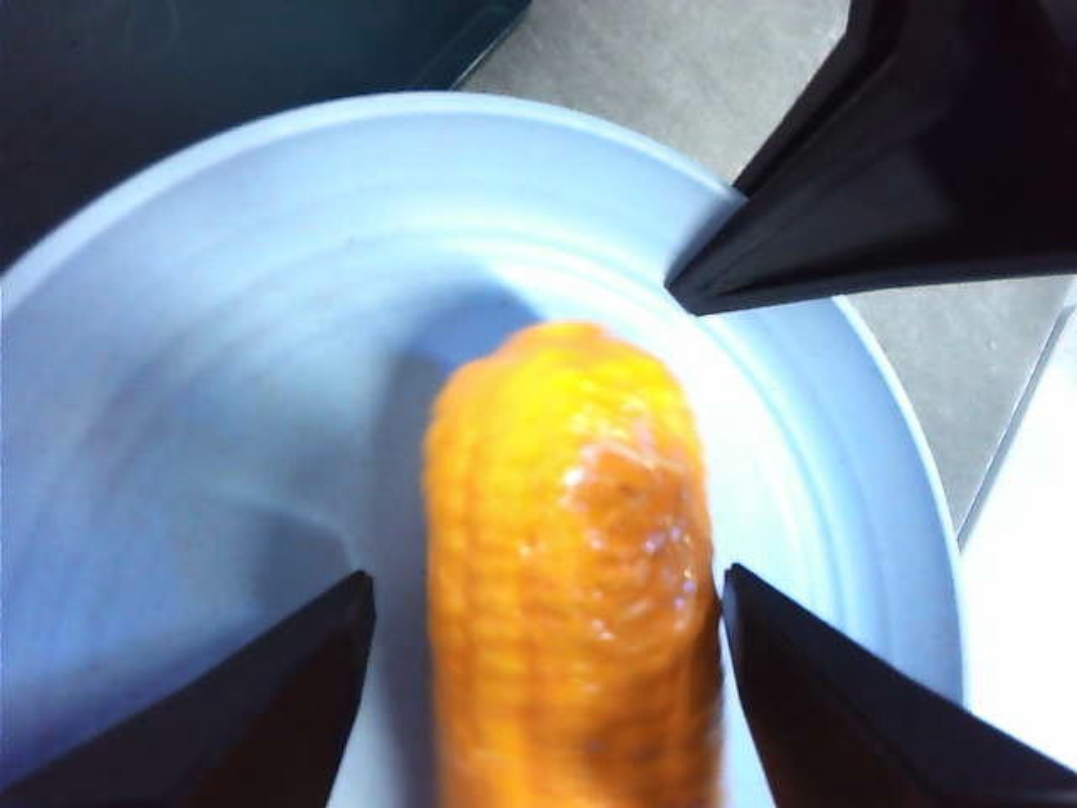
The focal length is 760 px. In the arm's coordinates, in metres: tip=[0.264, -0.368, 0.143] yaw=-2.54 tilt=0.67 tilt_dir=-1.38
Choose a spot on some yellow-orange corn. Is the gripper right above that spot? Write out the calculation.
Yellow-orange corn: pixel (572, 558)
Going straight down, the gripper lands at: (557, 588)
Offset right in the picture ~ -0.004 m
Offset up in the picture ~ 0.004 m
Picture right, in the arm's axes = (cos(yaw), sin(yaw)) = (cos(-2.54), sin(-2.54)) = (-0.824, -0.566)
Picture up, in the arm's axes = (-sin(yaw), cos(yaw)) = (0.566, -0.824)
Move = offset right * picture right + offset up * picture up = -0.004 * (-0.824, -0.566) + 0.004 * (0.566, -0.824) = (0.006, -0.001) m
Target = tip + move = (0.264, -0.368) + (0.006, -0.001) = (0.270, -0.369) m
Length of the move = sqrt(0.006**2 + (-0.001)**2) = 0.006 m
Lined up (within 0.02 m)? 0.006 < 0.02, so yes
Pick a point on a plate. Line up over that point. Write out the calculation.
Plate: pixel (204, 337)
Going straight down, the gripper lands at: (557, 588)
Offset right in the picture ~ -0.057 m
Offset up in the picture ~ 0.039 m
Picture right, in the arm's axes = (cos(yaw), sin(yaw)) = (cos(-2.54), sin(-2.54)) = (-0.824, -0.566)
Picture up, in the arm's axes = (-sin(yaw), cos(yaw)) = (0.566, -0.824)
Move = offset right * picture right + offset up * picture up = -0.057 * (-0.824, -0.566) + 0.039 * (0.566, -0.824) = (0.069, 0.000) m
Target = tip + move = (0.264, -0.368) + (0.069, 0.000) = (0.333, -0.368) m
Length of the move = sqrt(0.069**2 + 0.000**2) = 0.069 m
Lined up to begin with (within 0.02 m)? 0.069 >= 0.02, so no
